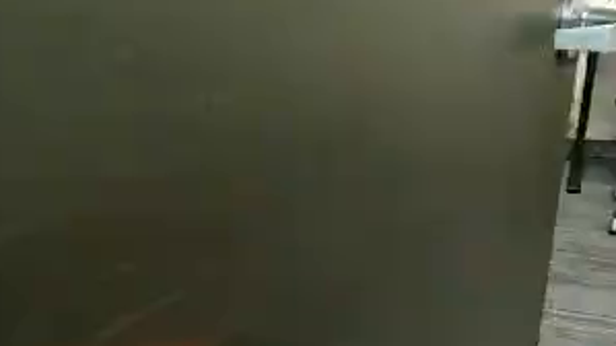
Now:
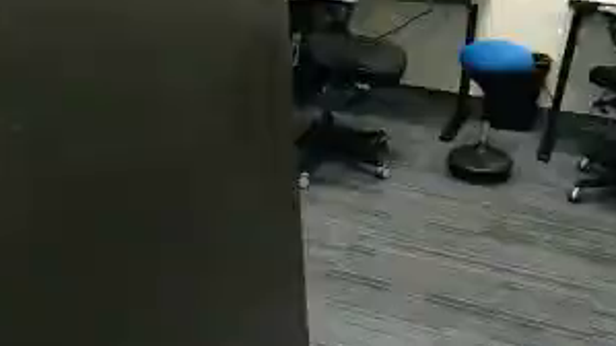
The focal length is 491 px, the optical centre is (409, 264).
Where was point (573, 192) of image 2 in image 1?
[613, 223]
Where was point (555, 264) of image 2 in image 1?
[607, 304]
